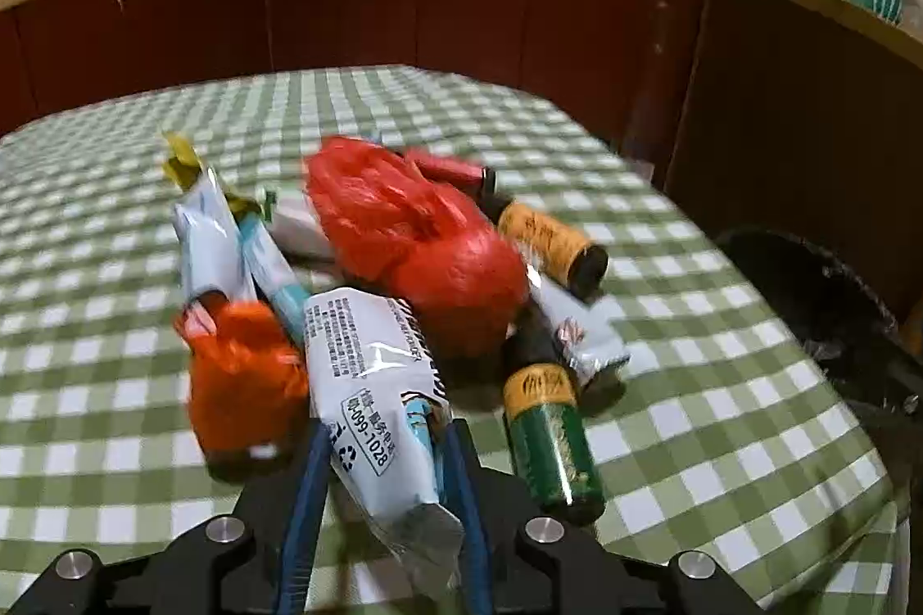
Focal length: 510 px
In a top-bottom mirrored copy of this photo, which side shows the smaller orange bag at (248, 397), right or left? left
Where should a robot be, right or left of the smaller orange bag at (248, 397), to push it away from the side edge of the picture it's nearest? left
